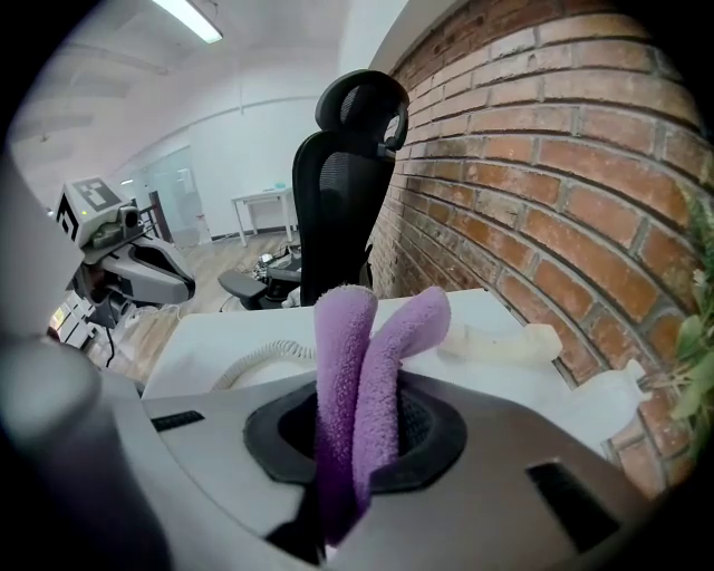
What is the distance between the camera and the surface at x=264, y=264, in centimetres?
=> Roughly 172 centimetres.
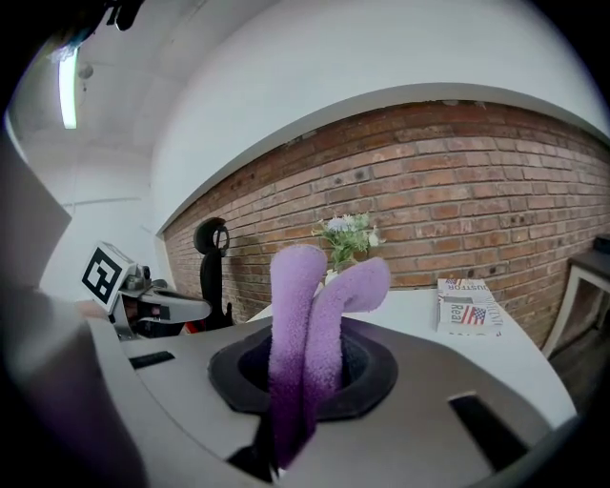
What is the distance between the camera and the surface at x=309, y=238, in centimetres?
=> Roughly 63 centimetres.
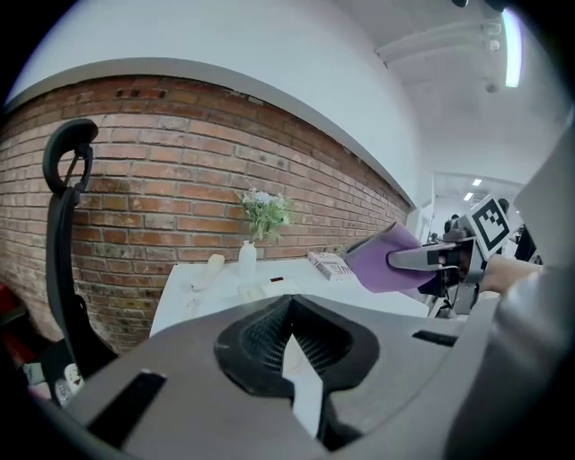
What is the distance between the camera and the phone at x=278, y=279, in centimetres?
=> Roughly 35 centimetres.
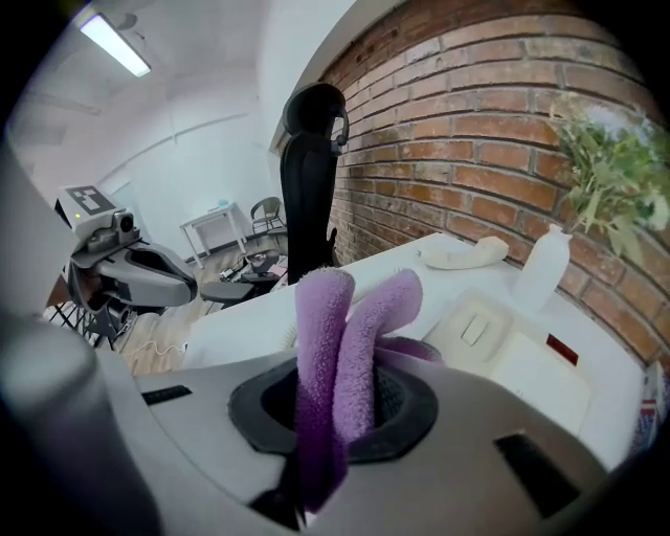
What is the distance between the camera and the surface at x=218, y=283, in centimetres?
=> Roughly 51 centimetres.
